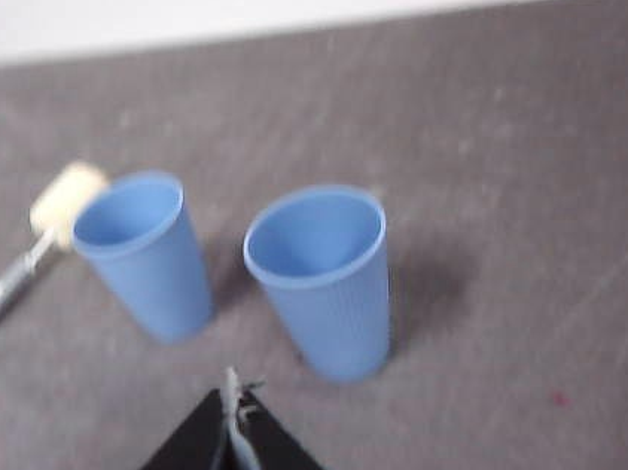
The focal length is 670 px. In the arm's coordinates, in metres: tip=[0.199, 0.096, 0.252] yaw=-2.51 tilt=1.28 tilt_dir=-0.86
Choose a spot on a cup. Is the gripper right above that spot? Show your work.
Cup: pixel (314, 249)
Where the gripper would land: below the image
Offset right in the image ≈ 0.016 m
Offset up in the image ≈ 0.260 m
Image right, in the arm's axes = (cos(yaw), sin(yaw)) = (cos(-2.51), sin(-2.51)) = (-0.807, -0.590)
Image up, in the arm's axes = (-sin(yaw), cos(yaw)) = (0.590, -0.807)
Move = offset right × image right + offset up × image up = 0.016 × (-0.807, -0.590) + 0.260 × (0.590, -0.807) = (0.140, -0.219) m
New position = tip + move = (0.199, 0.096) + (0.140, -0.219) = (0.339, -0.123) m
Distance to move = √(0.140² + (-0.219)²) = 0.260 m
Lined up (within 0.02 m)? 0.260 ≥ 0.02, so no
